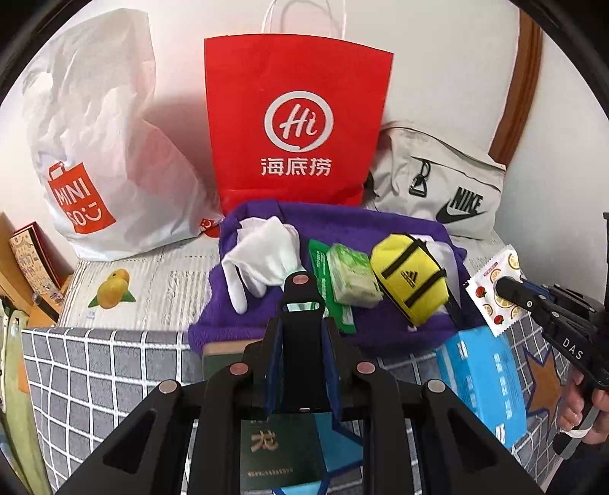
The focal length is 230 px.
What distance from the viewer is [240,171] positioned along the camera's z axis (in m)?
0.298

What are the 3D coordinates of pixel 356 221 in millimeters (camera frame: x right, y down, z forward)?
(85, -66, 347)

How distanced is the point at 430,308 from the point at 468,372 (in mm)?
88

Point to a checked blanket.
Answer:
(94, 373)

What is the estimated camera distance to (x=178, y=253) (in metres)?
0.300

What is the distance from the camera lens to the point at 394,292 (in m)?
0.269

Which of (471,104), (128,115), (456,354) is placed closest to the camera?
(128,115)

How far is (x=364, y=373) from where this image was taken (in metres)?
0.075

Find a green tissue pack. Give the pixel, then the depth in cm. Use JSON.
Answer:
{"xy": [350, 280], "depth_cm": 24.9}

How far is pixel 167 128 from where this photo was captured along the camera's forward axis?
295 mm

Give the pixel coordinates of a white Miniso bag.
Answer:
(94, 152)

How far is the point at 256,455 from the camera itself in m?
0.118

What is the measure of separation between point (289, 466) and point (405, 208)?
378 millimetres

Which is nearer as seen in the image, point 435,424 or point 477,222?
point 435,424

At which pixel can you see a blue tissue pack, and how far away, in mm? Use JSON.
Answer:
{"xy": [483, 377], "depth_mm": 163}

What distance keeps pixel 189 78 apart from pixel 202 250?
0.281 meters

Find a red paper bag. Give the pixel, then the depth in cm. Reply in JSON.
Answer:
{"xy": [297, 122], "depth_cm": 25.0}

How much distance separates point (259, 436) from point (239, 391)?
94 millimetres

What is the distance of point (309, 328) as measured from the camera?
0.125 metres

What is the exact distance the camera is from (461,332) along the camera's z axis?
0.199 metres

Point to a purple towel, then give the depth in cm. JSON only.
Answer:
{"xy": [357, 217], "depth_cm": 34.4}

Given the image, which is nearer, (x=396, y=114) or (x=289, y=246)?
(x=289, y=246)

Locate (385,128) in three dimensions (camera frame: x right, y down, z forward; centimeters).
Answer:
(14.3, -23.0, 33.0)
